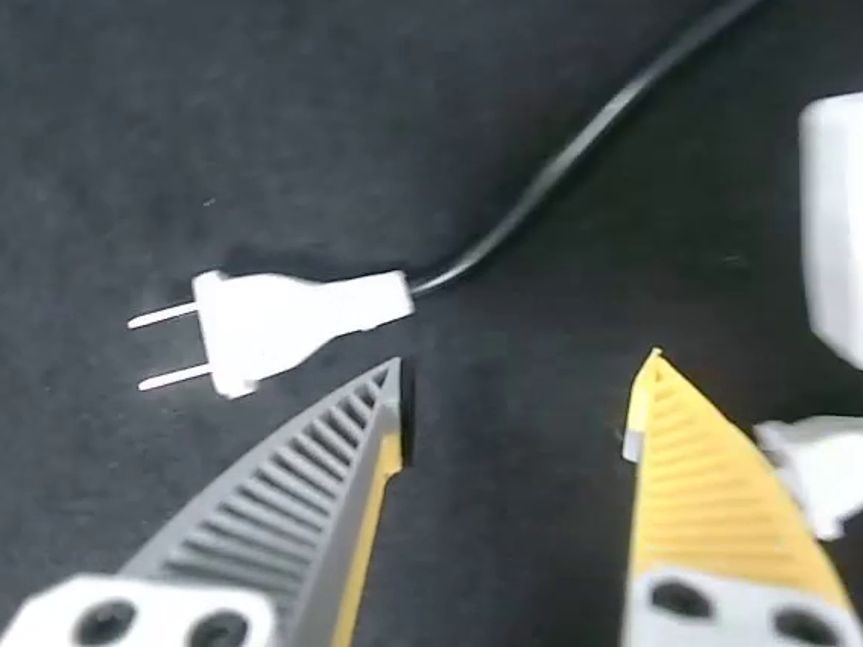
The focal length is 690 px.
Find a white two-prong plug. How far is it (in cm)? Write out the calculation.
Location: (262, 321)
Edges: (270, 274), (270, 375)
Size in the image = 375 - 274 = 101 px
Real size ~ 2.0 cm
Distance from the camera = focal length * real size / size in the image = 690 * 2.0 / 101 = 13.7 cm
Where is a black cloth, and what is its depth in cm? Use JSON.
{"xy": [331, 93], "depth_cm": 13.2}
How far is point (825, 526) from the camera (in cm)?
14.2
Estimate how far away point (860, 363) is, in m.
0.129
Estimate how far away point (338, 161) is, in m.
0.136
